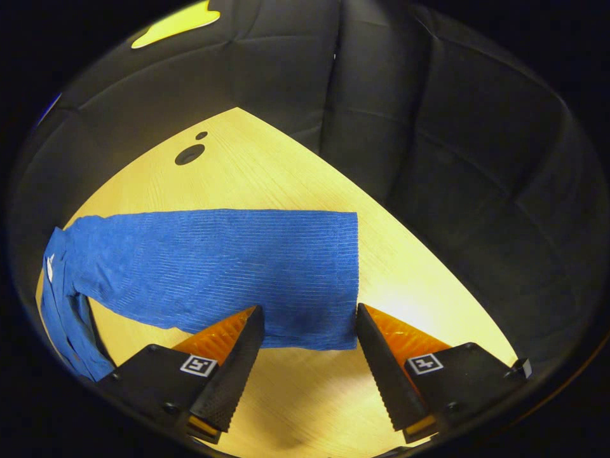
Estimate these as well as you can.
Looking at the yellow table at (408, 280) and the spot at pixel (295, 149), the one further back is the spot at pixel (295, 149).
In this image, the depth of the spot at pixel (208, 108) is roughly 32.0 cm.
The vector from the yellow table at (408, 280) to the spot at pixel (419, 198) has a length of 51.0 cm.
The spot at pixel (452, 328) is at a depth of 10.4 cm.
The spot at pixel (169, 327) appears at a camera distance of 11.8 cm.
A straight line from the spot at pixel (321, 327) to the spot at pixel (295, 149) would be 20.1 cm long.
